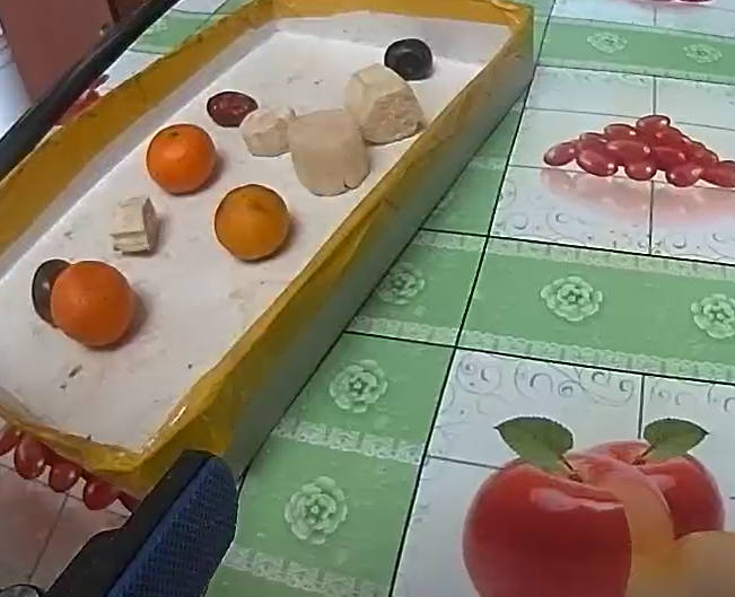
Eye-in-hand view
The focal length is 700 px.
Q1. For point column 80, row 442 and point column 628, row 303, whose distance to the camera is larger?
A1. point column 628, row 303

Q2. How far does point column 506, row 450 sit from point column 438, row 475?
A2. approximately 0.9 inches

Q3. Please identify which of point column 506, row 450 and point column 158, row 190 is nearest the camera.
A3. point column 506, row 450

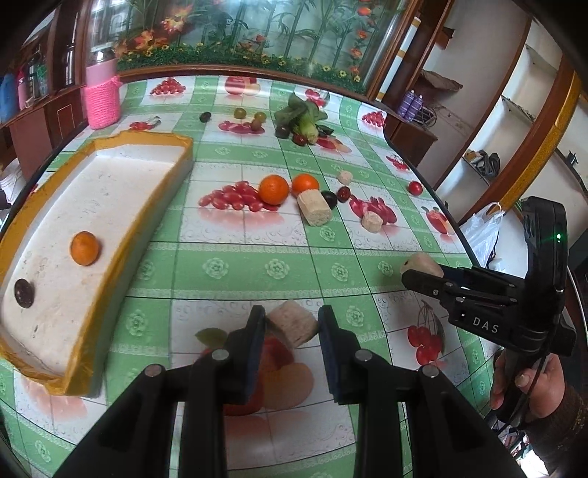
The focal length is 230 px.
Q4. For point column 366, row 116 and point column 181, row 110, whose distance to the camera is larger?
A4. point column 366, row 116

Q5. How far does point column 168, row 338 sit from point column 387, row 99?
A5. approximately 70.6 inches

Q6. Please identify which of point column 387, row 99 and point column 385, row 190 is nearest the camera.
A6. point column 385, row 190

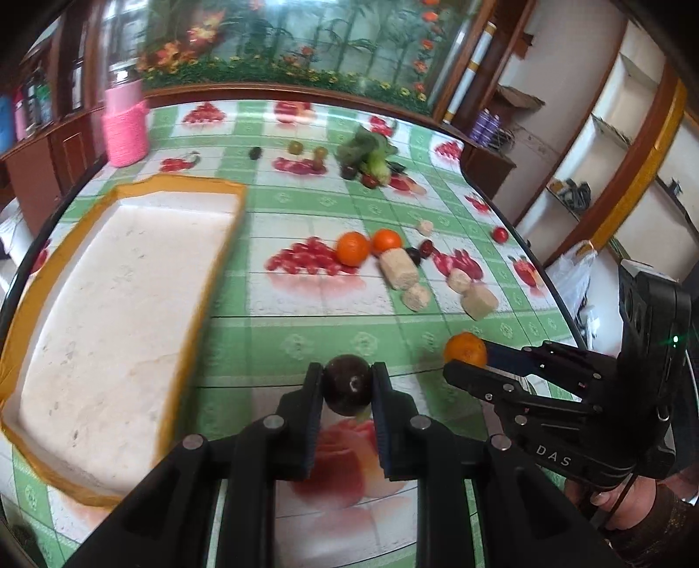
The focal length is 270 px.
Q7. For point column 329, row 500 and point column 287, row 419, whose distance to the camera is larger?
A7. point column 329, row 500

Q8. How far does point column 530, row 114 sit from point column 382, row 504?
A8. approximately 77.9 inches

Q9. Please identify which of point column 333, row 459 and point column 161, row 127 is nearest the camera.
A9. point column 333, row 459

